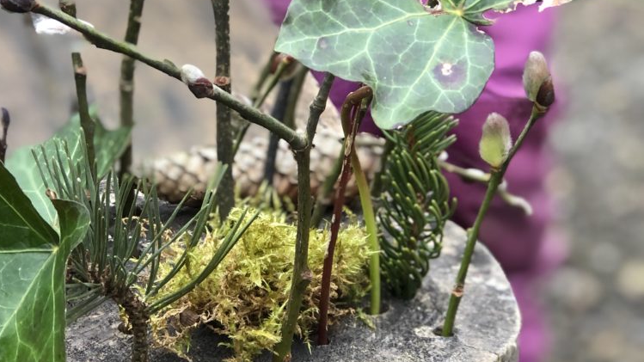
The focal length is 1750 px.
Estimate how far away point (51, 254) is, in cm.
40.9
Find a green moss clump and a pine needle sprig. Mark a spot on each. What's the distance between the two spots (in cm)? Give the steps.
Green moss clump: pixel (259, 287), depth ≈ 45.3 cm
Pine needle sprig: pixel (413, 202), depth ≈ 46.5 cm
Gap across the image ≈ 4.6 cm
Depth gap = 46.5 - 45.3 = 1.2 cm
Straight-line distance = √(gap across the image² + depth gap²) = √(4.6² + 1.2²) = 4.8 cm
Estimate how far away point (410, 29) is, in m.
0.393
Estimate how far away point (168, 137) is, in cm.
69.5
